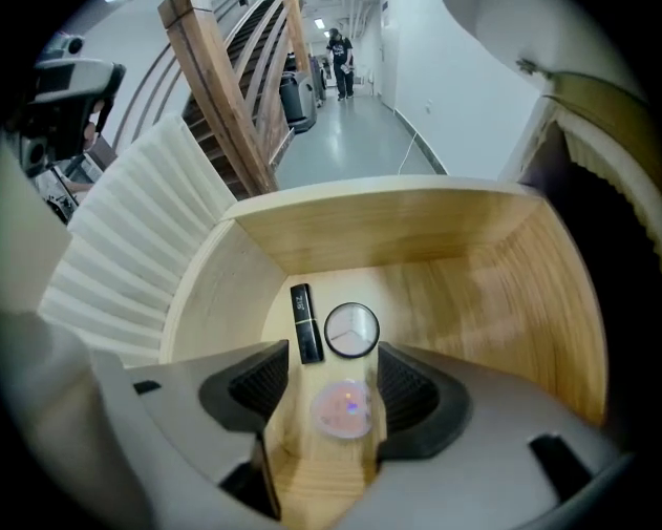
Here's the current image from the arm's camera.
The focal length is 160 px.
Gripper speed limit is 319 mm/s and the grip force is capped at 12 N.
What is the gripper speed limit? The gripper speed limit is 319 mm/s.
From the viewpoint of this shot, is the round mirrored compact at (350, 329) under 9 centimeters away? no
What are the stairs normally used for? Walking between floors
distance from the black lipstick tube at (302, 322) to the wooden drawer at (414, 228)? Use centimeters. 13.1
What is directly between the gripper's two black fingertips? It is a round, clear-looking pinkish disc.
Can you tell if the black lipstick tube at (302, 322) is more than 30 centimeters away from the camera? no
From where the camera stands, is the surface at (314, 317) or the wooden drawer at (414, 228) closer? wooden drawer at (414, 228)
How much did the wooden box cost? I can't tell its price from the photo.
